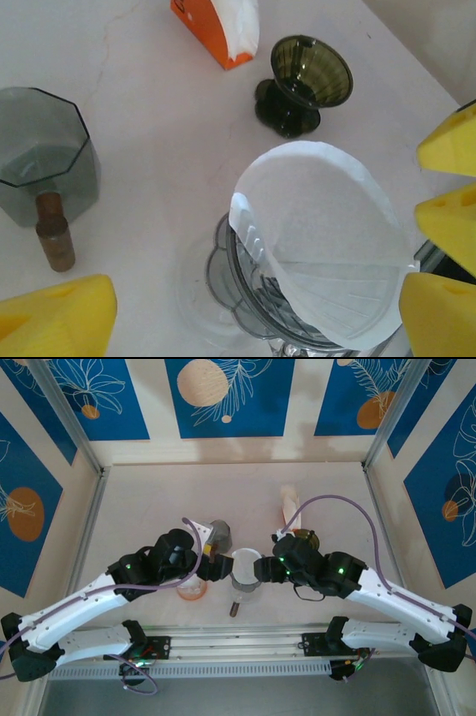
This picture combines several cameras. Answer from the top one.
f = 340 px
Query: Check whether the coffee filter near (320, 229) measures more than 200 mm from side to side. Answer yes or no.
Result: No
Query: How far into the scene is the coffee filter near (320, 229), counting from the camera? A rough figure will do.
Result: 21 cm
